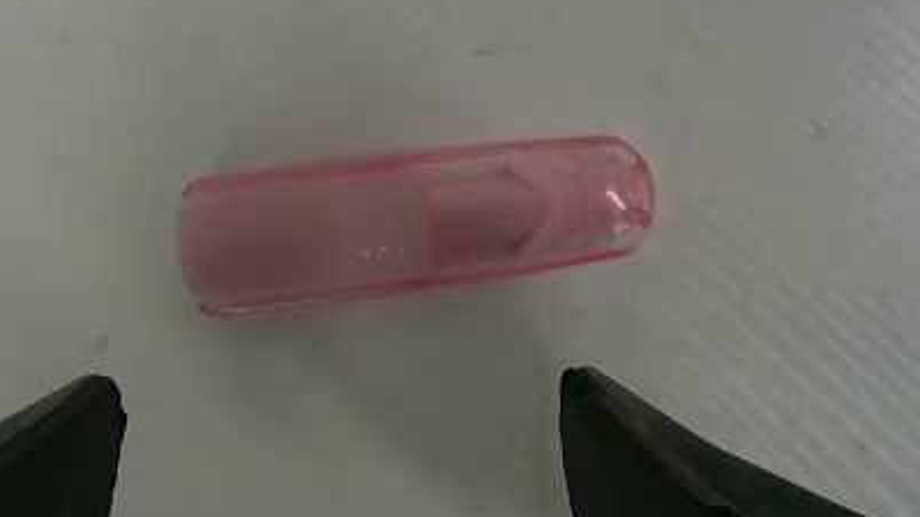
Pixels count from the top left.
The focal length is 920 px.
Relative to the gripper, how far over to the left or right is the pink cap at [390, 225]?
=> Right 0.9 cm.
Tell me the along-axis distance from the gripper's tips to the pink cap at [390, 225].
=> Roughly 2.6 cm.
